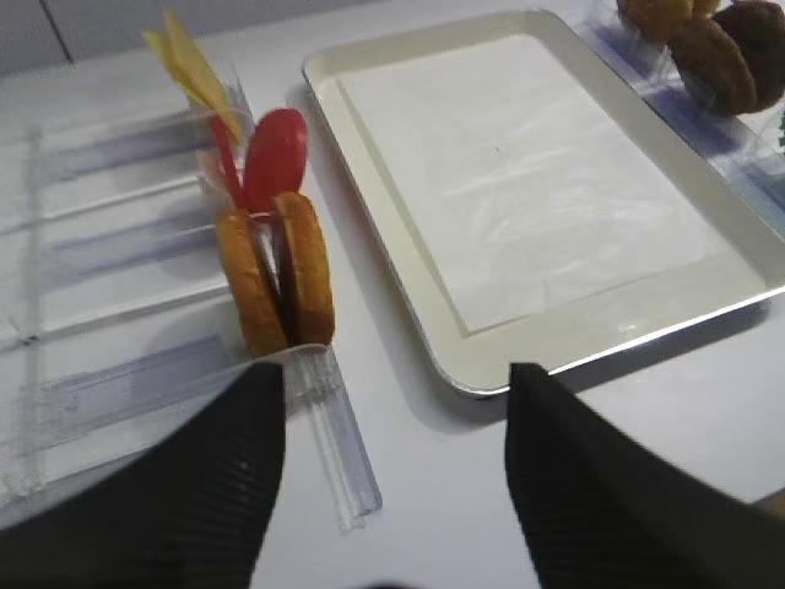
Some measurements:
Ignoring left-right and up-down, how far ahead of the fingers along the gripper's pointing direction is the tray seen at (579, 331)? Roughly 9.6 in ahead of the tips.
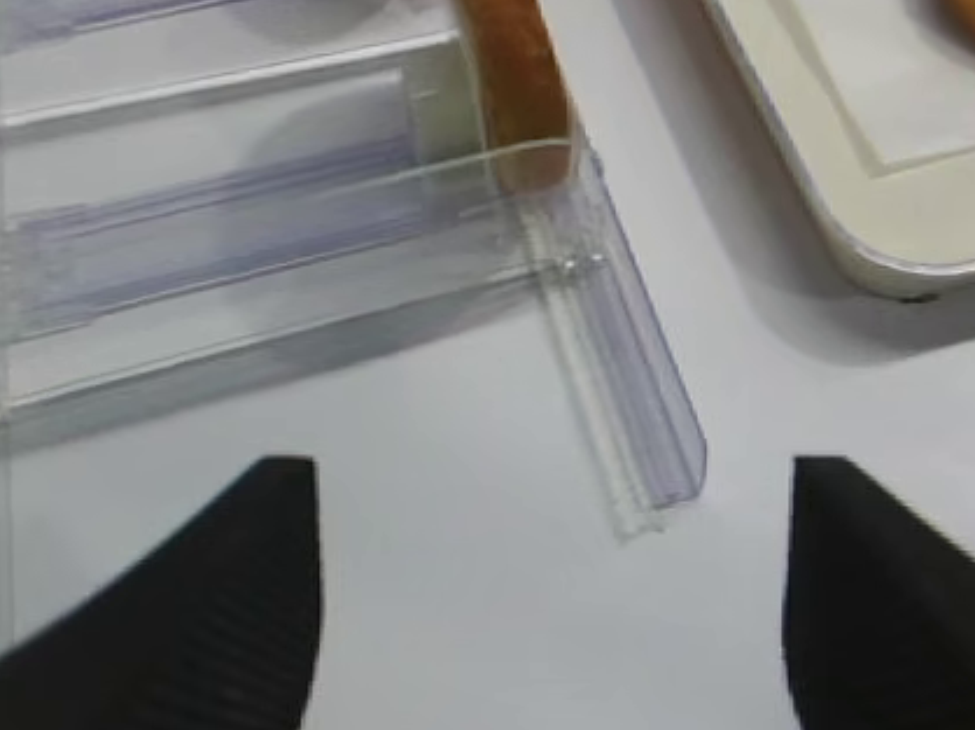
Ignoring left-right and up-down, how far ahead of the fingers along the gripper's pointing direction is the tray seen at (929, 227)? Roughly 8.3 in ahead of the tips.
